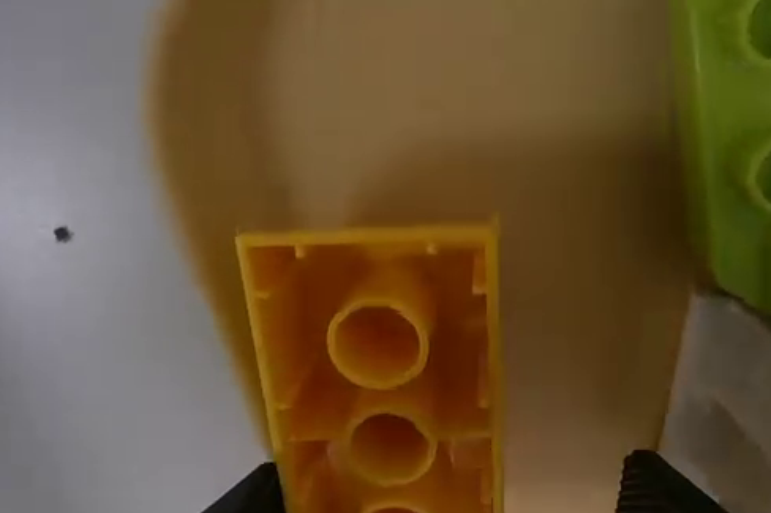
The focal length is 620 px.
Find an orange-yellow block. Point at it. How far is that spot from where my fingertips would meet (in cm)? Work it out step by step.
Where the fingertips would meet: pixel (457, 491), depth ~ 9.5 cm
Orange-yellow block: pixel (375, 324), depth ~ 9.0 cm
Ahead = object depth - fingertip depth = 9.0 - 9.5 = -0.5 cm
Right of the fingertips ~ -1.2 cm
Down from the fingertips ~ -2.6 cm
Straight-line distance = sqrt(ahead**2 + right**2 + down**2) = sqrt((-0.5)**2 + (-1.2)**2 + (-2.6)**2) = 2.9 cm
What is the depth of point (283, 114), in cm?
9.8
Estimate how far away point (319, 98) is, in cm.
9.7
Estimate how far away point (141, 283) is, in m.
0.111
